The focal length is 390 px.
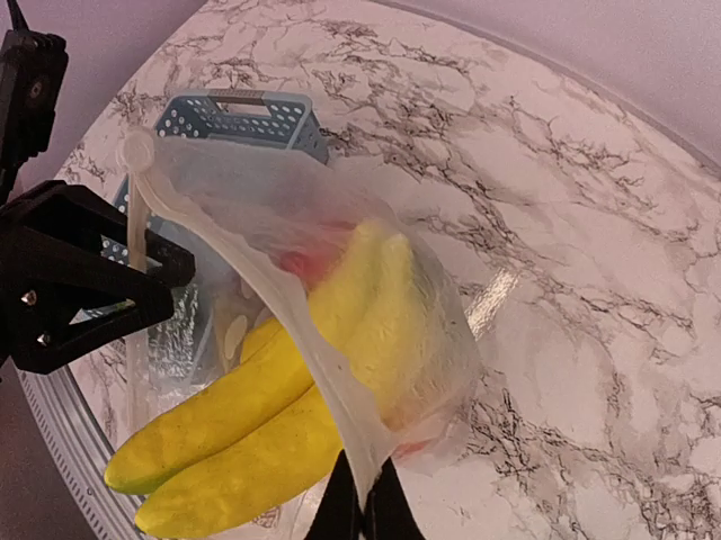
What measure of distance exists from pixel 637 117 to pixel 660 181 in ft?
0.276

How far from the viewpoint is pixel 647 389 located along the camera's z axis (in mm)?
265

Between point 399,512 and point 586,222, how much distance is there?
13.73 inches

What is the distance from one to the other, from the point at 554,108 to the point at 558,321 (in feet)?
0.765

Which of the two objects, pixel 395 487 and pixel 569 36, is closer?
pixel 395 487

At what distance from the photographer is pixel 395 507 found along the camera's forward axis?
0.066 metres

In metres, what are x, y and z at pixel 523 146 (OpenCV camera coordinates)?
(0.178, -0.124, 0.362)

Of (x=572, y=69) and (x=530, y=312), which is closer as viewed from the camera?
(x=530, y=312)

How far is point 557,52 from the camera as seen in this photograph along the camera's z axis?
0.378 m

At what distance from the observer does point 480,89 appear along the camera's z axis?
0.395 m

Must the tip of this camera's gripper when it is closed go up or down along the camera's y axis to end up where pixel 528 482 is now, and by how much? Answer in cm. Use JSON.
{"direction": "down", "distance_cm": 13.3}

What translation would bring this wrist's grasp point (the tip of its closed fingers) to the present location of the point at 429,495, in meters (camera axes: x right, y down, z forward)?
(0.068, 0.148, 0.201)

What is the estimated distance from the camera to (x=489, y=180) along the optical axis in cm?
36.2

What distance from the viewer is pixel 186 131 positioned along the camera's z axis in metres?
0.447

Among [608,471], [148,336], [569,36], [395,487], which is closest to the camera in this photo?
[395,487]

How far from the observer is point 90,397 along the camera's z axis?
0.423 meters

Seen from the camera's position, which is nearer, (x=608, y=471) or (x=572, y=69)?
(x=608, y=471)

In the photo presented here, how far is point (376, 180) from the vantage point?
0.396 m

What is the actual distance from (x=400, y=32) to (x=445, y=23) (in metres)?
0.063

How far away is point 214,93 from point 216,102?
13mm

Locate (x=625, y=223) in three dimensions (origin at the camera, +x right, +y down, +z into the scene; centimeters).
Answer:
(26.7, -4.2, 31.1)

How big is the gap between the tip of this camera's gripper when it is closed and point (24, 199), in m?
0.187

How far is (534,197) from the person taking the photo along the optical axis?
13.57 inches

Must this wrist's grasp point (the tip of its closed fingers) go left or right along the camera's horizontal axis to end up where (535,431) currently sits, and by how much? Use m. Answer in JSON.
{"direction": "right", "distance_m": 0.157}

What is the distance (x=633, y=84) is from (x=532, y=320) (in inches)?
11.84

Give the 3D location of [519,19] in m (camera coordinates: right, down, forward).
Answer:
(0.206, -0.302, 0.377)

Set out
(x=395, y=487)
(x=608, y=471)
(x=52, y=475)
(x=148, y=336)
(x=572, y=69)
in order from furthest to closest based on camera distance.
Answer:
(x=52, y=475), (x=572, y=69), (x=608, y=471), (x=148, y=336), (x=395, y=487)
